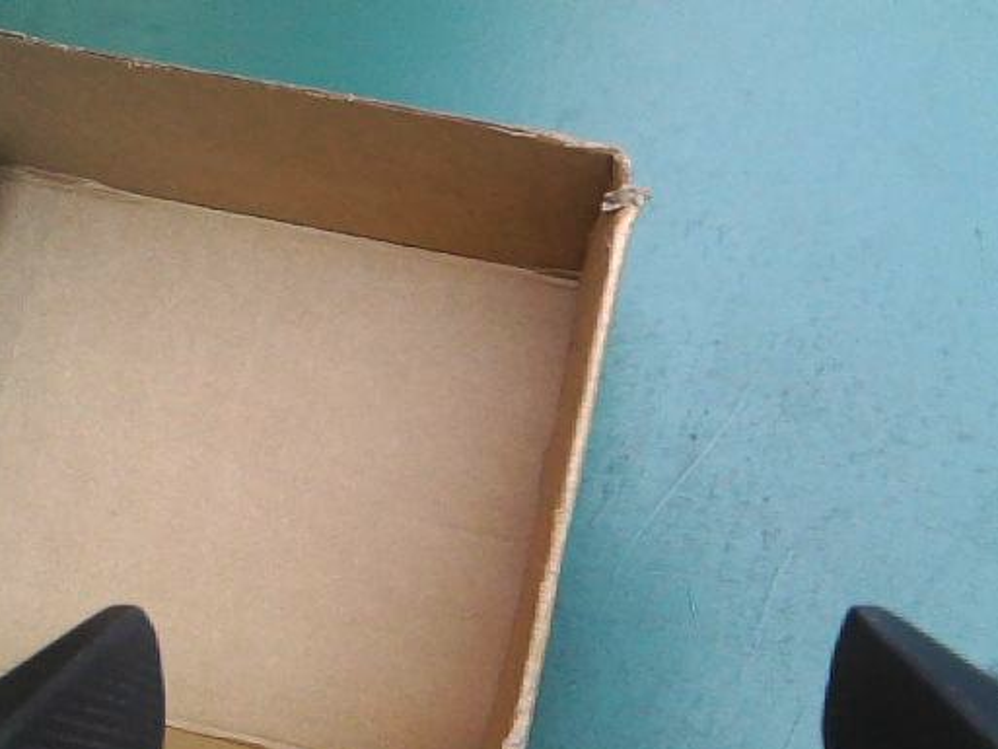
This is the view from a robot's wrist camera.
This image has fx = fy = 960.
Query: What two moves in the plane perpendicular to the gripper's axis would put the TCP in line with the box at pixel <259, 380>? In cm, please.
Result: 7.9 cm left and 3.2 cm down
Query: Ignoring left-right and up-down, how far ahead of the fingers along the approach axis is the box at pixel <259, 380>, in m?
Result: 0.215 m
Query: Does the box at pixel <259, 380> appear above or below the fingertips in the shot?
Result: above
